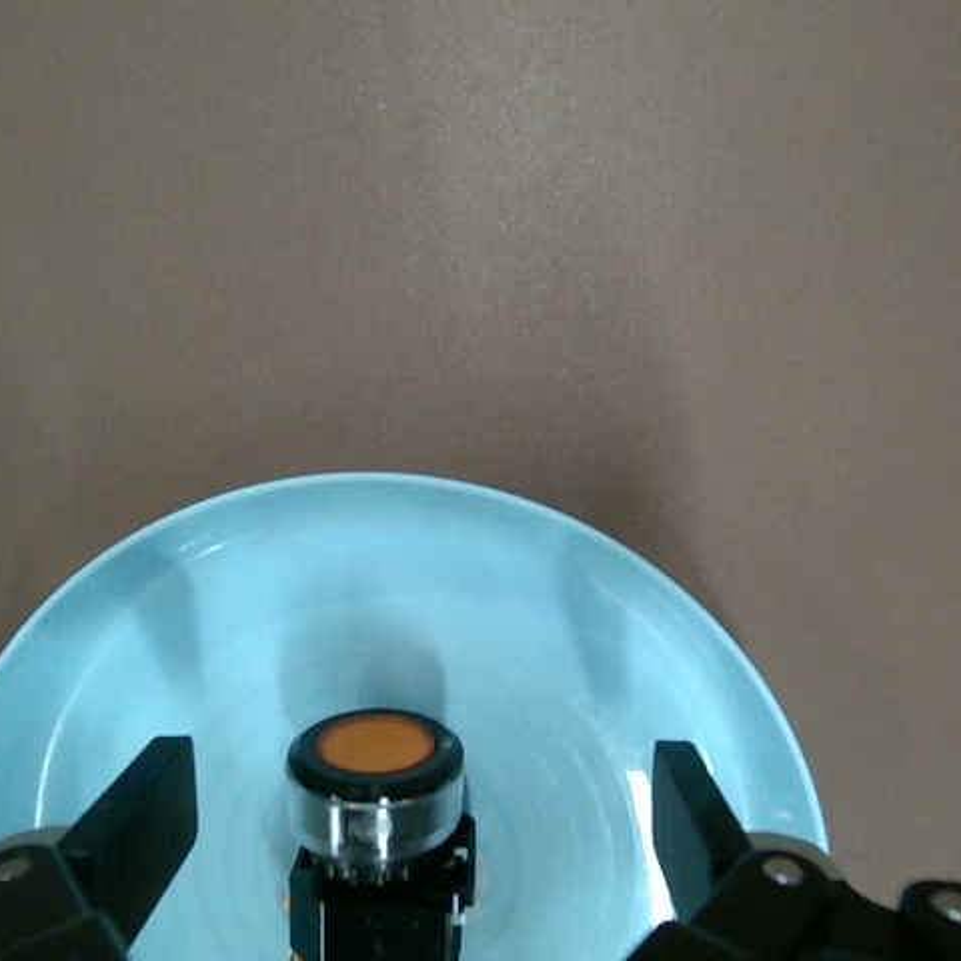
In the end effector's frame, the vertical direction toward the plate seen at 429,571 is up.
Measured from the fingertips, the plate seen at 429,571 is 1.8 inches away.
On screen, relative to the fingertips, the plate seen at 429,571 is higher.
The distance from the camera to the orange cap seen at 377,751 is 6.0 inches.
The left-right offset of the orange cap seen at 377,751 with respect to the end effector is 0.3 inches to the left.
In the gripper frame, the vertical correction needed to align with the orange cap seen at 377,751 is 0.5 inches up.
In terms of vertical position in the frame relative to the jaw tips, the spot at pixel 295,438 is further up.
